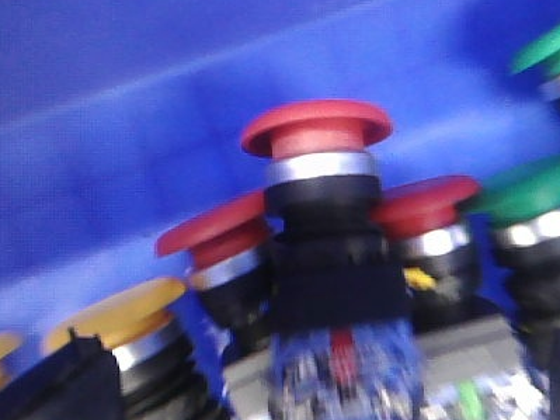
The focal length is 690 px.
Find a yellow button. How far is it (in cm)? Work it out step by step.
Pixel: (127, 316)
Edge pixels: (46, 349), (183, 293)
Size in pixels = √((183 − 46)² + (349 − 293)²) = 148 px
Actual size ≈ 3.5 cm
Distance = focal length × actual size ÷ size in pixels = 690 × 3.5 ÷ 148 = 16.3 cm
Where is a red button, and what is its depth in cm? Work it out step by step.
Pixel: (315, 127)
Edge pixels: (242, 136), (388, 118)
Size in pixels = √((388 − 242)² + (136 − 118)²) = 147 px
Actual size ≈ 3.4 cm
Distance = focal length × actual size ÷ size in pixels = 690 × 3.4 ÷ 147 = 16.0 cm
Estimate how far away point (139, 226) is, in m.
0.198
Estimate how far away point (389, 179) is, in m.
0.202
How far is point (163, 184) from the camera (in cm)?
19.9
